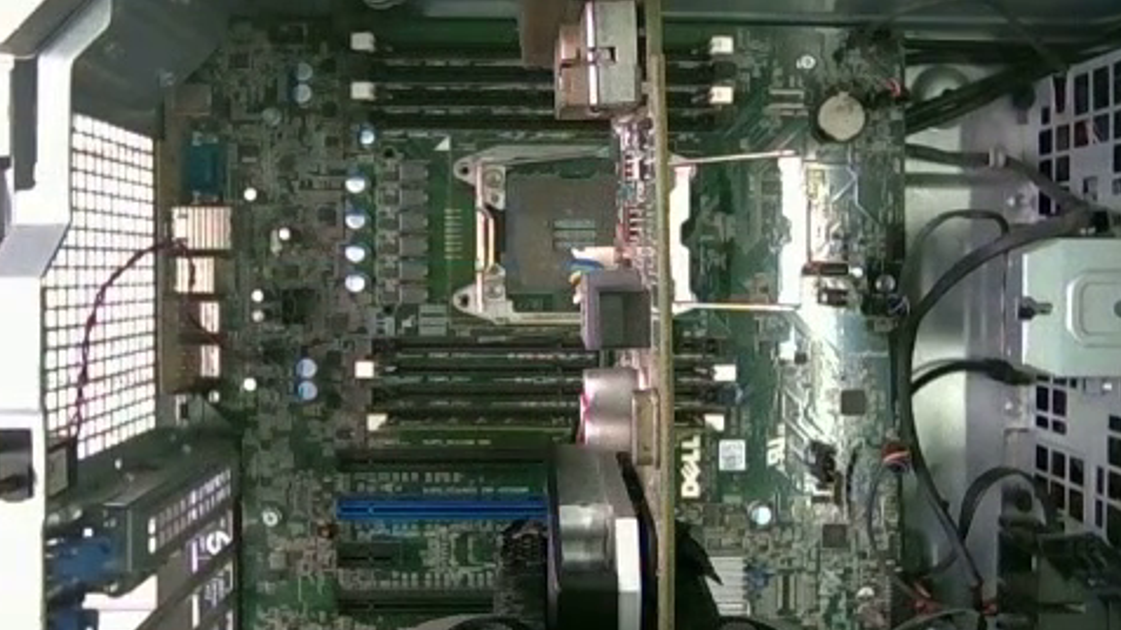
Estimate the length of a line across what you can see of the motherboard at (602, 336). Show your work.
Physical size ~ 29.7 cm
Edges: (179, 335), (886, 338)
Size in the image = sqrt((886 - 179)**2 + (338 - 335)**2) = 707 px
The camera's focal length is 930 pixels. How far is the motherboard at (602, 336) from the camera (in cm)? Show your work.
Distance = focal length * physical size / size in the image = 930 * 29.7 / 707 = 39.1 cm
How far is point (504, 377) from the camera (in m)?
0.394
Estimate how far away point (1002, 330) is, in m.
0.413
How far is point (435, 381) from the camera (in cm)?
39.2
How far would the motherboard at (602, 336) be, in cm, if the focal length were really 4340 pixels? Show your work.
Distance = focal length * physical size / size in the image = 4340 * 29.7 / 707 = 182.3 cm
